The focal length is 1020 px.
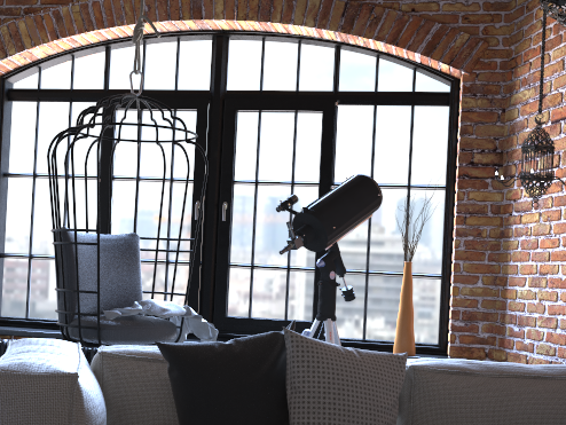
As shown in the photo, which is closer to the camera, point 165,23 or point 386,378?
point 386,378

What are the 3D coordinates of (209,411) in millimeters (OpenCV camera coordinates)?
(-228, 617, 3117)

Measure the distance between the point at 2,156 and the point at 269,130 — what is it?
38.0 m

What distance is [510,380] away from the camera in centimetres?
354

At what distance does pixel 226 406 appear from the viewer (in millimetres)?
3124

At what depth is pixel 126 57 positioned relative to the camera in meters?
44.1

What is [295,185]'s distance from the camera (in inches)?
245

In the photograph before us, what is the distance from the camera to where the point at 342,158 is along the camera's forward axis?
4406cm

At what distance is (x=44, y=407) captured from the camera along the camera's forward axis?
8.28 ft

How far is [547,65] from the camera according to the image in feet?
17.6

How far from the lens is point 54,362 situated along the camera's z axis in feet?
9.02

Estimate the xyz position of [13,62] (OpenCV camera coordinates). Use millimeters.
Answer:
(-1694, -947, 6298)

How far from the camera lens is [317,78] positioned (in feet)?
146

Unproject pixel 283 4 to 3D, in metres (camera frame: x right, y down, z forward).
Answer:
(0.00, -1.21, 6.01)

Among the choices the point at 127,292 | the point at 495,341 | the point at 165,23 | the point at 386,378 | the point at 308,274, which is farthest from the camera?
the point at 308,274

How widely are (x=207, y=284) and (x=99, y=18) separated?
174 cm

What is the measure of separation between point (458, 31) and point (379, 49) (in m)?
0.49

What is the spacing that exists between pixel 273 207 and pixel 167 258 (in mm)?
37778

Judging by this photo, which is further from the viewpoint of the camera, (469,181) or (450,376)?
(469,181)

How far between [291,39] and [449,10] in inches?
37.5

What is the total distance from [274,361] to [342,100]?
3.23 metres

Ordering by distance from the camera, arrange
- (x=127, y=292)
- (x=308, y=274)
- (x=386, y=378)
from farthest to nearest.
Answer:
(x=308, y=274) → (x=127, y=292) → (x=386, y=378)
